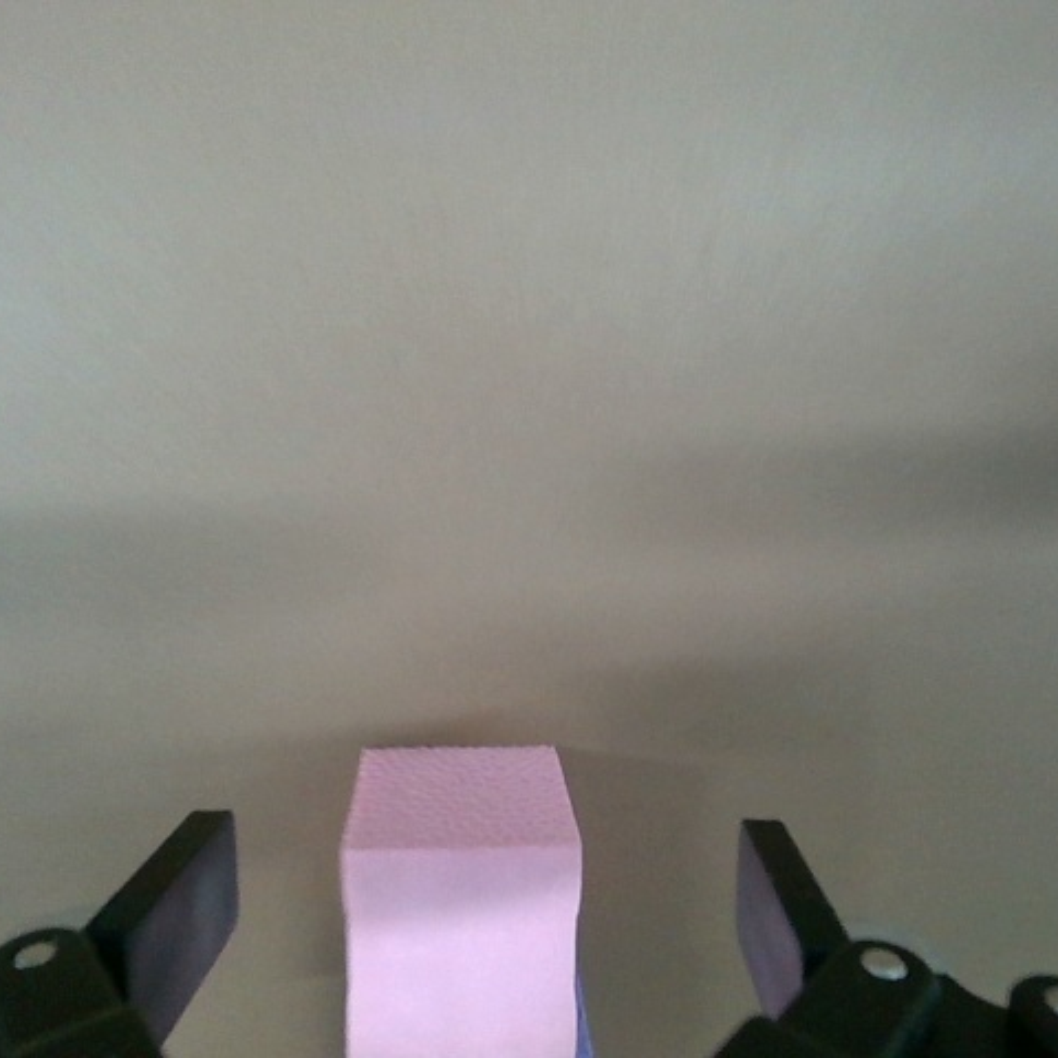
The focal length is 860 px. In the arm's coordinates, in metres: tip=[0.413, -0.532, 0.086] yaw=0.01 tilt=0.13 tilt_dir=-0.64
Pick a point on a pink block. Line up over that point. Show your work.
Pink block: pixel (459, 858)
Going straight down, the gripper lands at: (475, 694)
Offset right in the image ≈ -0.006 m
Offset up in the image ≈ -0.015 m
Image right, in the arm's axes = (cos(yaw), sin(yaw)) = (cos(0.01), sin(0.01)) = (1.000, 0.010)
Image up, in the arm's axes = (-sin(yaw), cos(yaw)) = (-0.010, 1.000)
Move = offset right × image right + offset up × image up = -0.006 × (1.000, 0.010) + (-0.015) × (-0.010, 1.000) = (-0.006, -0.015) m
Goal = tip + move = (0.413, -0.532) + (-0.006, -0.015) = (0.407, -0.547) m
Distance to move = √((-0.006)² + (-0.015)²) = 0.016 m
Already lined up (within 0.02 m)? 0.016 < 0.02, so yes
